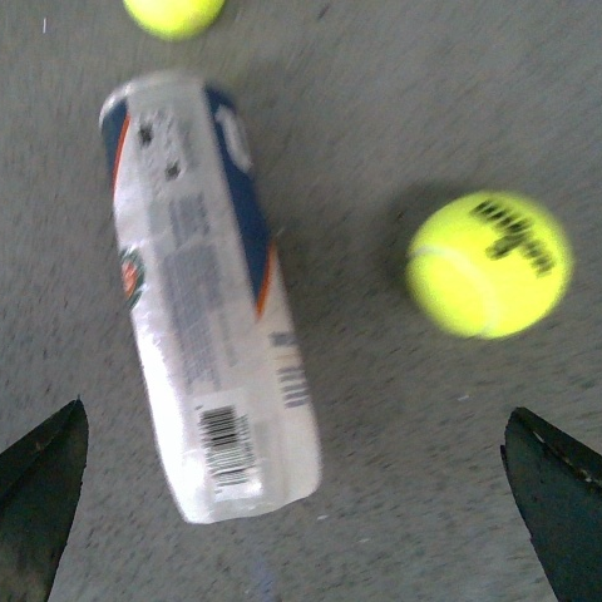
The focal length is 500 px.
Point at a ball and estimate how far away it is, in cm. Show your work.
Position in the image: (491, 262)
Edge pixels: (449, 205), (529, 325)
Size in pixels = sqrt((529 - 449)**2 + (325 - 205)**2) = 144 px
Actual size ~ 5.8 cm
Distance = focal length * actual size / size in pixels = 500 * 5.8 / 144 = 20.1 cm
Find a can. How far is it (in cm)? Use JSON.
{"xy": [235, 425], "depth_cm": 20.3}
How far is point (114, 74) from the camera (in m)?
0.319
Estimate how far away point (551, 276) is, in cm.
19.5
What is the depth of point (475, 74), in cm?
27.2
